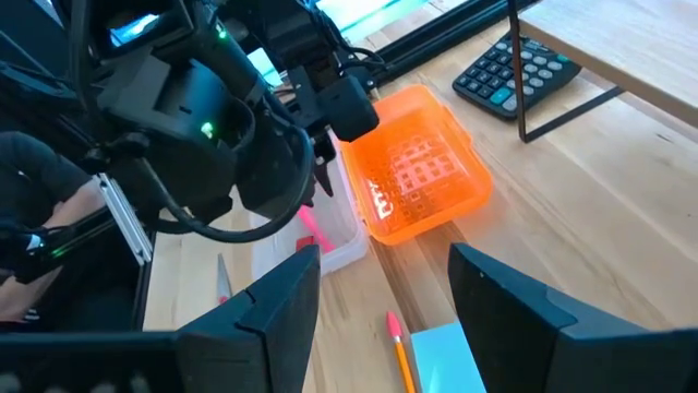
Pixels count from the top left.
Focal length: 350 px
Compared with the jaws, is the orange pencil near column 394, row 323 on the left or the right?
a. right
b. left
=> a
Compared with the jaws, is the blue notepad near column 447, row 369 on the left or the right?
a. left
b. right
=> b
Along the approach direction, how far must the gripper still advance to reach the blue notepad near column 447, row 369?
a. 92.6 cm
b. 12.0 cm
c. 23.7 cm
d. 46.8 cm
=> b
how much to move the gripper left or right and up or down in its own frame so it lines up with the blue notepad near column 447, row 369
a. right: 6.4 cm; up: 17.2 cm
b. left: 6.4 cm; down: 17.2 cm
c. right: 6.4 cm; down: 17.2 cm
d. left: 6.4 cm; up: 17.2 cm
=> c
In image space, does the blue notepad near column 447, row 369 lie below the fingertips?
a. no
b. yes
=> b
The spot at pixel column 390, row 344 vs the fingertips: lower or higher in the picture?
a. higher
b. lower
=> b
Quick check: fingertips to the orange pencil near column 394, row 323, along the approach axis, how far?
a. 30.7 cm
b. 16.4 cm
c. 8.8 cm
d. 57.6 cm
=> b
